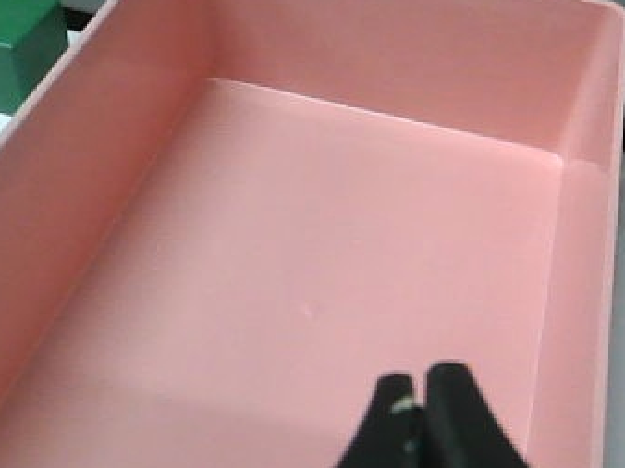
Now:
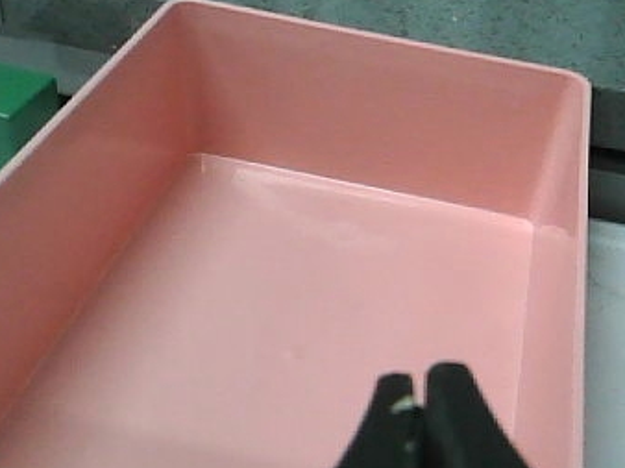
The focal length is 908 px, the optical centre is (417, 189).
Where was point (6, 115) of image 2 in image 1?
[10, 45]
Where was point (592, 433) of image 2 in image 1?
[615, 394]
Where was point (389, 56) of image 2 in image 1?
out of view
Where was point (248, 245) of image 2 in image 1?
[265, 184]
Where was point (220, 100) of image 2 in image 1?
[234, 25]
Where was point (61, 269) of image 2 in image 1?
[71, 223]
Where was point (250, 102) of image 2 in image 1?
[265, 27]
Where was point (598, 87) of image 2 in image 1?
out of view
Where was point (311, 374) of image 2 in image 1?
[329, 330]
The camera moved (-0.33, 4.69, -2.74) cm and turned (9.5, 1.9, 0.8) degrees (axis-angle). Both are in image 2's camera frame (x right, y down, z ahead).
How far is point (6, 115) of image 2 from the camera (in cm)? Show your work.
Same point in image 1: (10, 45)
Lens distortion: small
Without the rotation = (10, 45) rotated by (-9.5, -1.9, -0.8) degrees = (-23, 202)
Shift in y = 202 − 115 = 87 px
Pixels from centre = 202 − 189 = 13 px
Depth = (focal length × move down − pixels from centre × move ahead) ÷ shift = (908 × 4.69 − 13 × (-2.74)) ÷ 87 = (4258.52 − (-35.62)) ÷ 87 = 4294.14 ÷ 87 = 49.4 cm
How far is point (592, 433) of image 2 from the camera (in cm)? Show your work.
Same point in image 1: (615, 394)
Lens distortion: small
Without the rotation = (615, 394) rotated by (-9.5, -1.9, -0.8) degrees = (597, 555)
Shift in y = 555 − 433 = 122 px
Pixels from centre = 555 − 189 = 366 px
Depth = (focal length × move down − pixels from centre × move ahead) ÷ shift = (908 × 4.69 − 366 × (-2.74)) ÷ 122 = (4258.52 − (-1002.84)) ÷ 122 = 5261.36 ÷ 122 = 43.1 cm
